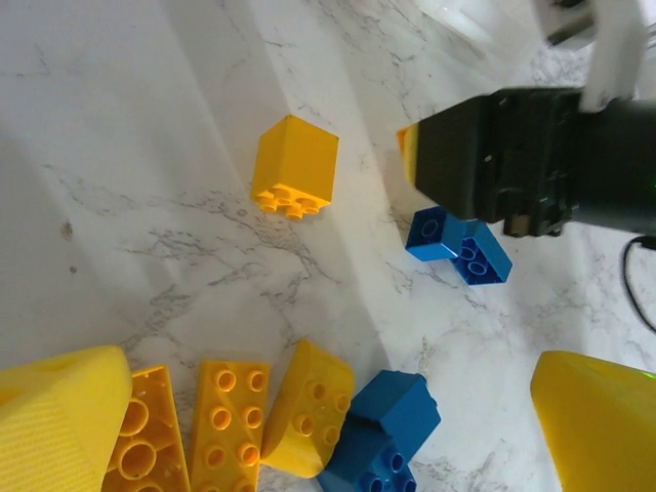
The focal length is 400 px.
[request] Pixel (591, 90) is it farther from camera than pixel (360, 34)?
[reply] No
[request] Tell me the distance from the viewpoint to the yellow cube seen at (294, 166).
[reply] Roughly 19.5 centimetres
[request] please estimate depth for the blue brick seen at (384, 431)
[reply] Roughly 20.4 centimetres
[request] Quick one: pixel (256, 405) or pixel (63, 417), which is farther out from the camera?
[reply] Pixel (256, 405)
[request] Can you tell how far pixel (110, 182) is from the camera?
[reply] Roughly 17.5 centimetres
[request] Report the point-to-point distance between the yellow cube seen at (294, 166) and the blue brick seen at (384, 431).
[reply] Roughly 14.1 centimetres
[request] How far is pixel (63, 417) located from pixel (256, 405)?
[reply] Roughly 12.3 centimetres
